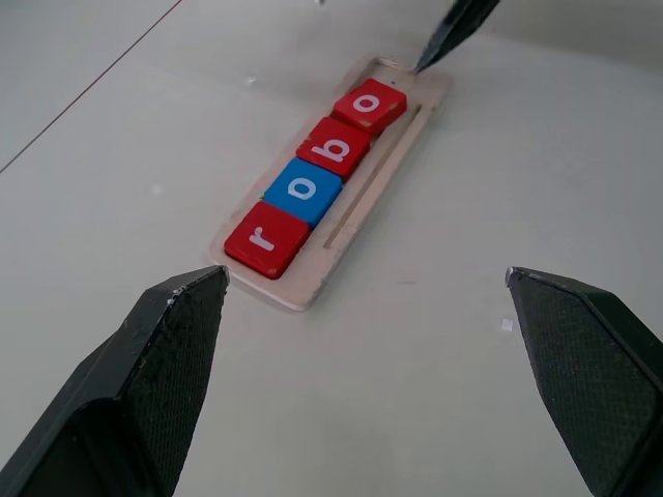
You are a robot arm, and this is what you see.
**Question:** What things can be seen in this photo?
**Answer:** A pale tray holding red and blue letter tiles sits on a light surface, with dark gripper fingers at the bottom corners and a dark pointed object at the top.

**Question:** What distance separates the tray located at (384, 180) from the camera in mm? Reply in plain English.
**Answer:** The depth is 209 mm.

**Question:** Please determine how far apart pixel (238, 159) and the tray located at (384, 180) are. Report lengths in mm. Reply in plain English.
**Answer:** Best guess: 81 mm.

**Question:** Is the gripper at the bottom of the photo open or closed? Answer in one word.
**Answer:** Open

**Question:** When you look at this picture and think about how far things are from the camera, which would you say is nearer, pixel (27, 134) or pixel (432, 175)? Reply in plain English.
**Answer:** That's pixel (432, 175).

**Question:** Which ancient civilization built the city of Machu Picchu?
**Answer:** Machu Picchu was built by the Inca civilization.

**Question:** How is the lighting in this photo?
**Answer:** The lighting is soft and fairly even, with no harsh shadows on the pale surface.

